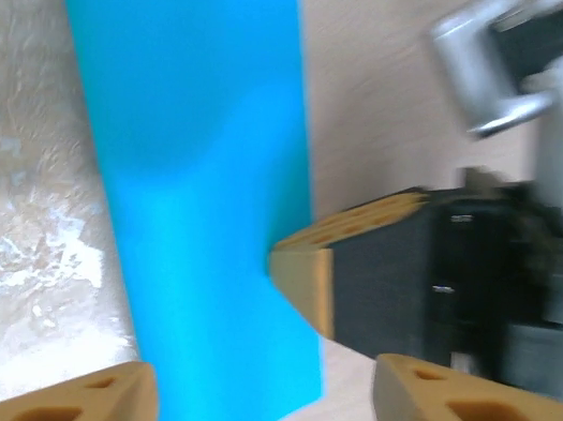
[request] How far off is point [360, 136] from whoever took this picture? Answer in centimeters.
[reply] 19.1 centimeters
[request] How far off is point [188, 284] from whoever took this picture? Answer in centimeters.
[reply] 16.1 centimeters
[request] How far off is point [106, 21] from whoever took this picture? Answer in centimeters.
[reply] 12.6 centimeters
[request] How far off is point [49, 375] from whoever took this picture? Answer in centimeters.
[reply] 14.2 centimeters
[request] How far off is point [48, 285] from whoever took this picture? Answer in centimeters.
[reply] 13.5 centimeters
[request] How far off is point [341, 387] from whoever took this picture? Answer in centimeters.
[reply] 22.5 centimeters
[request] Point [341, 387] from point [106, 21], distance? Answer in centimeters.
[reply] 20.2 centimeters
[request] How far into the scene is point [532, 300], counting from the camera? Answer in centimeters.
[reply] 12.0 centimeters
